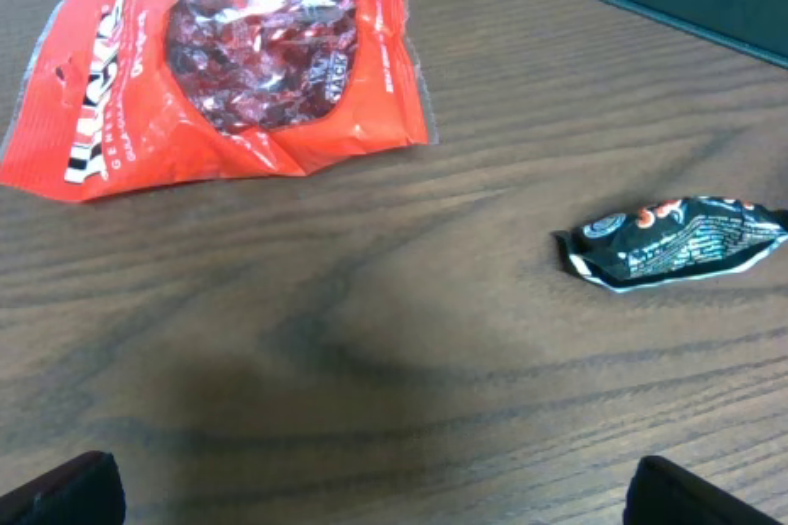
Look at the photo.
alignment offset from the gripper's centerline to the dark packet at column 695, row 237	Right by 4.6 inches; up by 0.1 inches.
claw alignment to the red bag at column 199, row 82	Left by 2.4 inches; up by 2.0 inches.
the dark packet at column 695, row 237 approach-axis distance ahead of gripper	4.4 inches.
